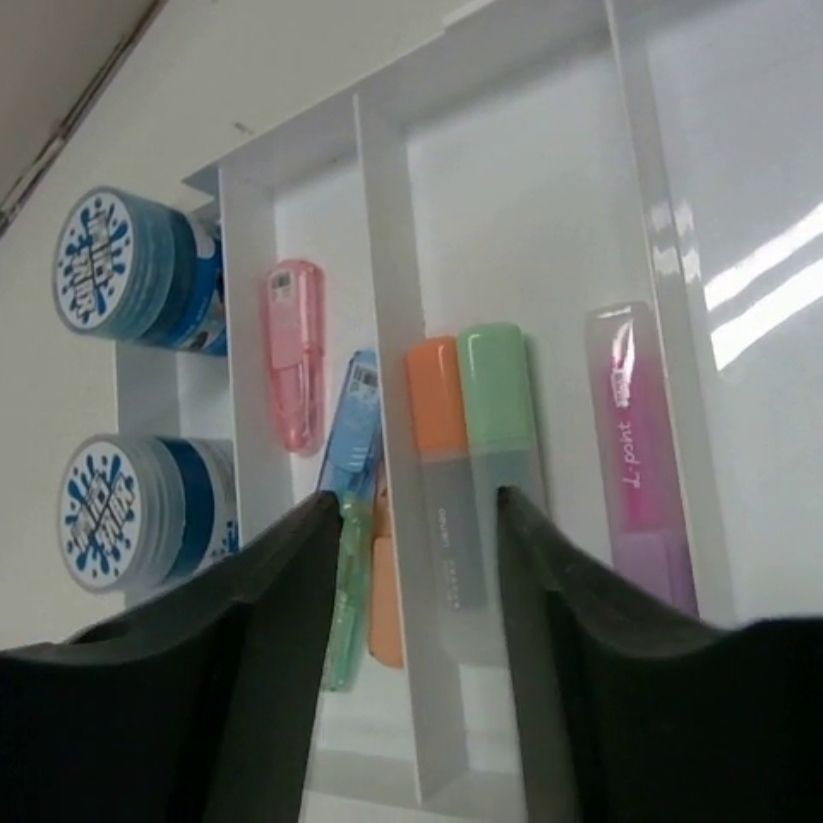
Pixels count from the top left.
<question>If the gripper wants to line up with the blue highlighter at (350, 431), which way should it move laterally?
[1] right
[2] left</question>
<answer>[2] left</answer>
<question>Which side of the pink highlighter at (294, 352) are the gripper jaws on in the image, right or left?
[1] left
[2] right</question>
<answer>[2] right</answer>
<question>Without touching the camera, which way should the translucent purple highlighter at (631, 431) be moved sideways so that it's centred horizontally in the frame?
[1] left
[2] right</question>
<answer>[1] left</answer>
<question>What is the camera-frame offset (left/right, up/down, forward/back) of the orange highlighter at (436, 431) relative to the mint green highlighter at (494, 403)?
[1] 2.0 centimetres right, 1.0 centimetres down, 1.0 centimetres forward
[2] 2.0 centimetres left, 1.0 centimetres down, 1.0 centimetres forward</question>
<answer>[2] 2.0 centimetres left, 1.0 centimetres down, 1.0 centimetres forward</answer>
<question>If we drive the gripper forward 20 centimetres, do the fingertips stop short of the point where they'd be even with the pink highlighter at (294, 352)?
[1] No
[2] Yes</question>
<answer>[1] No</answer>
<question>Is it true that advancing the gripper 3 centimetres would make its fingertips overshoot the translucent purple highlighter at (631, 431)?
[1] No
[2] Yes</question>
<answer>[1] No</answer>
